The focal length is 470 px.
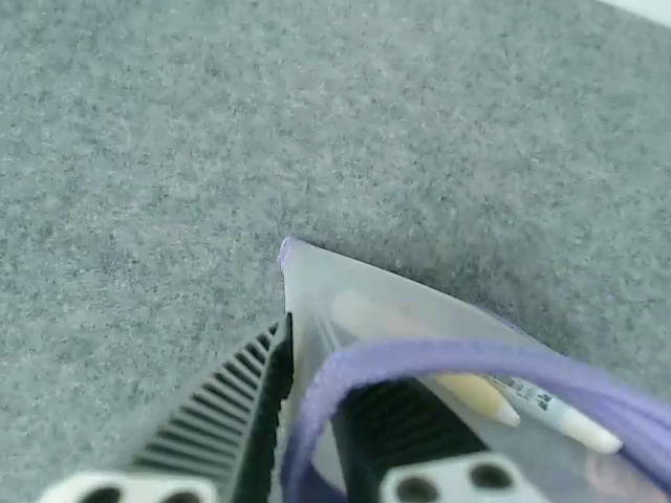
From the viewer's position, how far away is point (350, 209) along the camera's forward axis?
12.06 inches

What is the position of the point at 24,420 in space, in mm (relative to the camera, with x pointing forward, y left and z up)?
(249, 163, -88)

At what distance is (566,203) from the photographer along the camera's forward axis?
32.7 cm

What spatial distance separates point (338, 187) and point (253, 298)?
91 mm

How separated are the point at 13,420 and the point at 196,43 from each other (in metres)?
0.256

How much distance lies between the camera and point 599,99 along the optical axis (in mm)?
357

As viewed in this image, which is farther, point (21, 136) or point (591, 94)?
point (591, 94)

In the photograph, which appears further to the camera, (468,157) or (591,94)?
(591,94)

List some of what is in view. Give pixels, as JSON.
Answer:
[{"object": "pale yellow stick", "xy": [472, 391]}, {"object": "white pen", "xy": [545, 407]}, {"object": "pouch", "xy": [398, 326]}]

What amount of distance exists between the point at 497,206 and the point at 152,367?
23.8cm

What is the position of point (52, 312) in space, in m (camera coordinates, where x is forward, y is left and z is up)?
(0.265, 0.157, -0.034)

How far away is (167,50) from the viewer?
322mm

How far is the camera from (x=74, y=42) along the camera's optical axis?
0.315 m

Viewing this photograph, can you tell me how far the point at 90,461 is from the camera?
0.247 meters

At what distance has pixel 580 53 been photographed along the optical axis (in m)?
0.367

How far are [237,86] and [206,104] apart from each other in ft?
0.082

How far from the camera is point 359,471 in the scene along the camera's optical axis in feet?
0.286

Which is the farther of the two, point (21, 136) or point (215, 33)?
point (215, 33)
